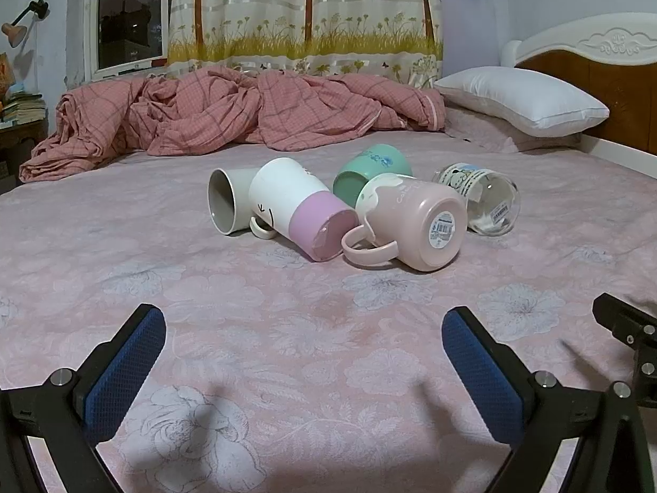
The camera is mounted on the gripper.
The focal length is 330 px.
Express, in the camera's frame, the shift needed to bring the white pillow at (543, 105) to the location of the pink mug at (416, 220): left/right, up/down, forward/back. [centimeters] 57.6 centimetres to the left, then 30.4 centimetres down, then 42.7 centimetres back
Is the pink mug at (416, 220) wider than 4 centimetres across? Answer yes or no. yes
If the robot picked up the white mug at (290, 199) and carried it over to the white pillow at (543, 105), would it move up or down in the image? up
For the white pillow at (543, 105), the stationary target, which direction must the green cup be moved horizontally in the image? right
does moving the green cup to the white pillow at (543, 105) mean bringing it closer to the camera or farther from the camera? farther
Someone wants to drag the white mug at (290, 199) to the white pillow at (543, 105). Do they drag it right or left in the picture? right
